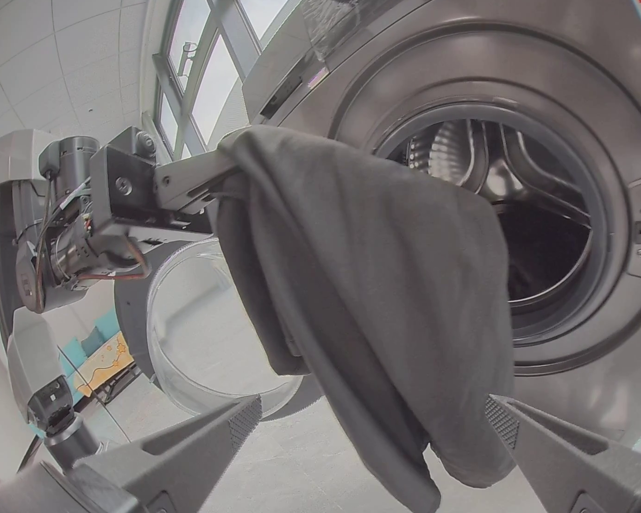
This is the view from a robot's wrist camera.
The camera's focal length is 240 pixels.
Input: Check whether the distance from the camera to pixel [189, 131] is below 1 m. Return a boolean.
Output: false
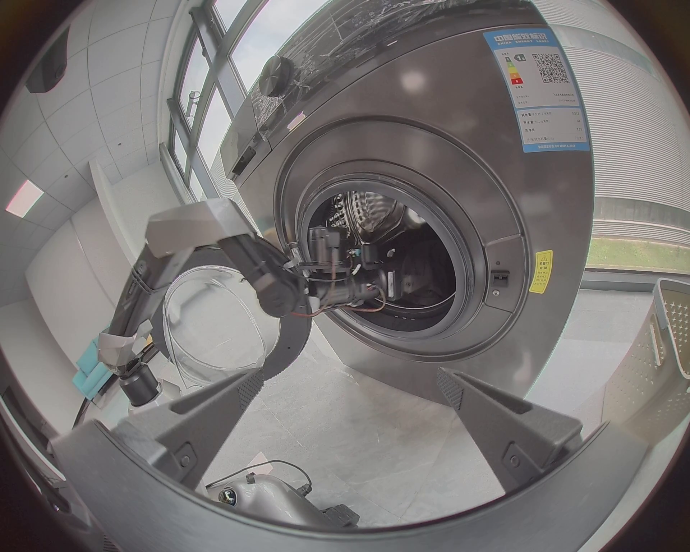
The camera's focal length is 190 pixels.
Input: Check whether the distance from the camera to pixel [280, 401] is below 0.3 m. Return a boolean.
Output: false
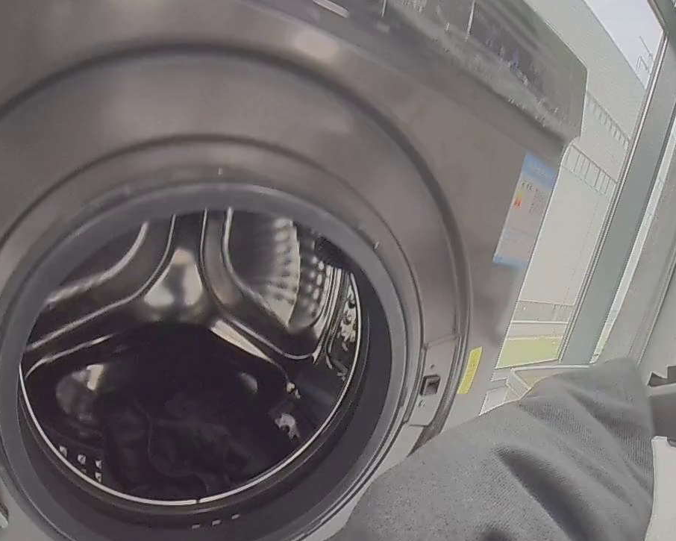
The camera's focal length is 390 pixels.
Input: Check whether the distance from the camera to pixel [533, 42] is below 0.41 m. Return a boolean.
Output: true
